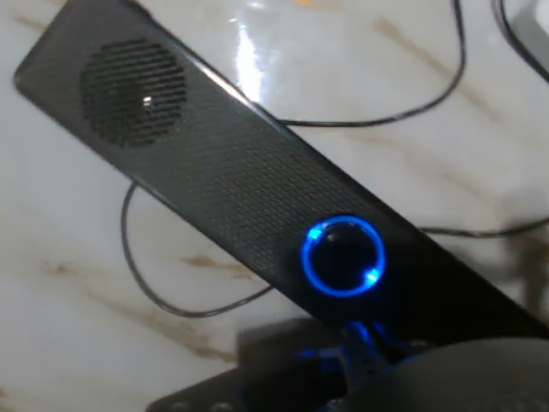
> If the photo were rotated 180 degrees, which side would the speaker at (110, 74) end up on, right or left?
right
> To drag the knob away from the speaker, should I pull it rightward in the picture?
yes
